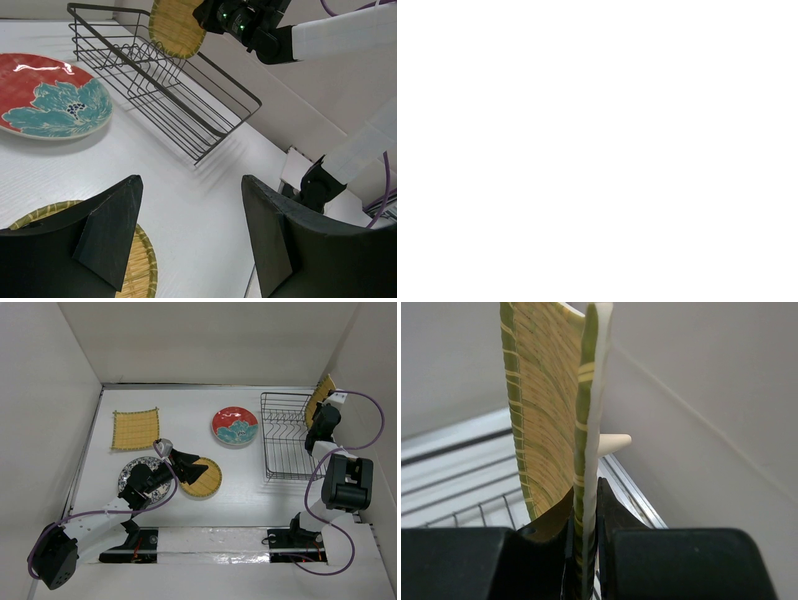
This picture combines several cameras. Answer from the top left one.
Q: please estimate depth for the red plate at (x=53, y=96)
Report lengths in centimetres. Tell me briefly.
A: The camera is 42.3 centimeters from the red plate at (x=53, y=96).
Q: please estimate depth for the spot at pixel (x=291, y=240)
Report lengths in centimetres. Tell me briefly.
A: The camera is 7.1 centimeters from the spot at pixel (x=291, y=240).
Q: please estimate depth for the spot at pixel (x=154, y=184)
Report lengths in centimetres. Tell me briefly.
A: The camera is 41.2 centimeters from the spot at pixel (x=154, y=184).
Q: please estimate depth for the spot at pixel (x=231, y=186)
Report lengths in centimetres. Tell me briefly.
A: The camera is 50.2 centimeters from the spot at pixel (x=231, y=186).
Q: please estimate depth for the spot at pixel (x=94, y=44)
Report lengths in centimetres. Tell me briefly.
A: The camera is 61.5 centimeters from the spot at pixel (x=94, y=44).
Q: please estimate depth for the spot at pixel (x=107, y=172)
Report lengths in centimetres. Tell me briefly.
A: The camera is 38.3 centimeters from the spot at pixel (x=107, y=172).
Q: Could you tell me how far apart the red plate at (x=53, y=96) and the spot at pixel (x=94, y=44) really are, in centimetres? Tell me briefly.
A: Close to 26.2 centimeters.
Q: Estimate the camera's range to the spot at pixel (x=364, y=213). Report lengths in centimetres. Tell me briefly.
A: 68.4 centimeters or so.
